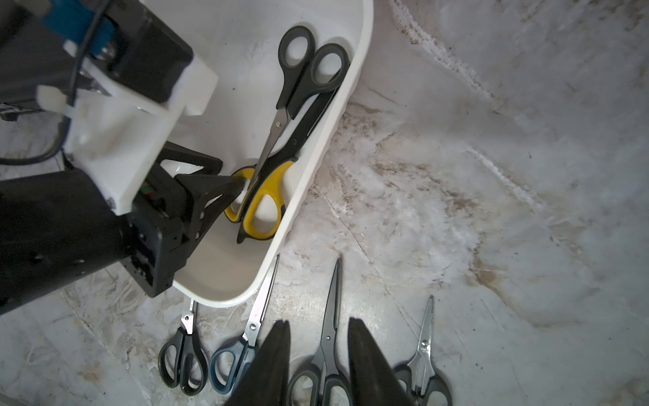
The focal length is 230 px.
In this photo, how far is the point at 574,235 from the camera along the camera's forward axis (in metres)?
0.170

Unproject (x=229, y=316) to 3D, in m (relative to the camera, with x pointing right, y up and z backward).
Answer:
(-0.103, -0.122, -0.260)

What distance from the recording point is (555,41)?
0.160 meters

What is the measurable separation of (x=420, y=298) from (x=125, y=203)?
0.224 metres

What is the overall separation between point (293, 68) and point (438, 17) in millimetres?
119

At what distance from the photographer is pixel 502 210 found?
0.180 metres

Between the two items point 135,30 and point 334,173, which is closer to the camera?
point 135,30

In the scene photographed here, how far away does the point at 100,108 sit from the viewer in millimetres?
124

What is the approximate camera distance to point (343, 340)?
0.225 meters

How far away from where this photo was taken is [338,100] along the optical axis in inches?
5.19

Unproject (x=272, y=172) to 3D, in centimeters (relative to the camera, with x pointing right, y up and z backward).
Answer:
(-4.4, 2.6, -21.3)

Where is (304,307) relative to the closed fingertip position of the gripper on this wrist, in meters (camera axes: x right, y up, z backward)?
(-0.016, -0.050, -0.138)

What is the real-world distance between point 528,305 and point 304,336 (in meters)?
0.199

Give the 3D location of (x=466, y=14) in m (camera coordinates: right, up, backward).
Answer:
(0.110, 0.131, -0.170)

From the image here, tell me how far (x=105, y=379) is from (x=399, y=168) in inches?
18.88

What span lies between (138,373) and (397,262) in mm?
371

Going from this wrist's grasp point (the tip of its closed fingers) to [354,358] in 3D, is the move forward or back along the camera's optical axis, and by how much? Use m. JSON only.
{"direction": "back", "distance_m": 0.017}

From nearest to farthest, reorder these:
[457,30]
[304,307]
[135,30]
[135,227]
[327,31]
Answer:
[135,30]
[135,227]
[457,30]
[327,31]
[304,307]

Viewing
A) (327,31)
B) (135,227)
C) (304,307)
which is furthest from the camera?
(304,307)

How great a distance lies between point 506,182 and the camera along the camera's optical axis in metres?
0.177

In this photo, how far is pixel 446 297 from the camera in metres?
0.197

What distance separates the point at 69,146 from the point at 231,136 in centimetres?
11.8

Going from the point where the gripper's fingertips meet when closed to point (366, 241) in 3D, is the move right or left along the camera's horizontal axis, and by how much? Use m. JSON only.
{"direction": "right", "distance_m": 0.042}

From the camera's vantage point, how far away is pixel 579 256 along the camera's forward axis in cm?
17.1

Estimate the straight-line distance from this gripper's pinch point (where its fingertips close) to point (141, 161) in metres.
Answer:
0.119

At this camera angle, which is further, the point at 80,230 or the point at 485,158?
the point at 485,158

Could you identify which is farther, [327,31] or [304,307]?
[304,307]
